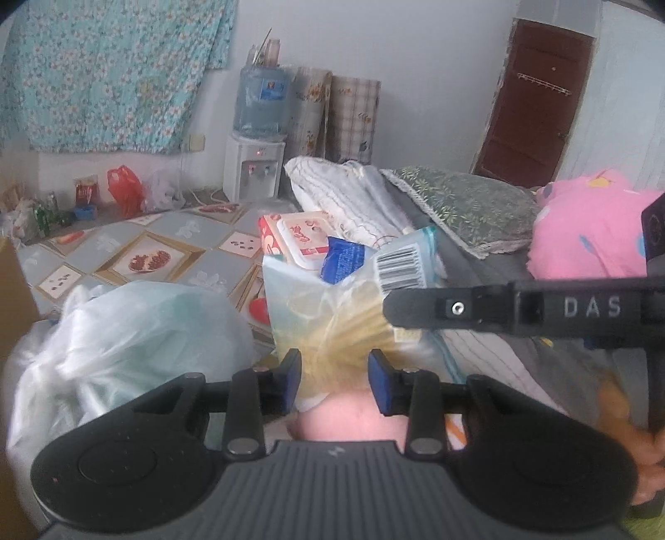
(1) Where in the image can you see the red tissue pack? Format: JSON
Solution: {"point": [297, 237]}
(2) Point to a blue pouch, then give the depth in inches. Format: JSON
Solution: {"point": [345, 258], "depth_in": 12.5}
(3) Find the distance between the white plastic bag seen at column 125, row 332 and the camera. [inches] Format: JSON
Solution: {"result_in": 6.1}
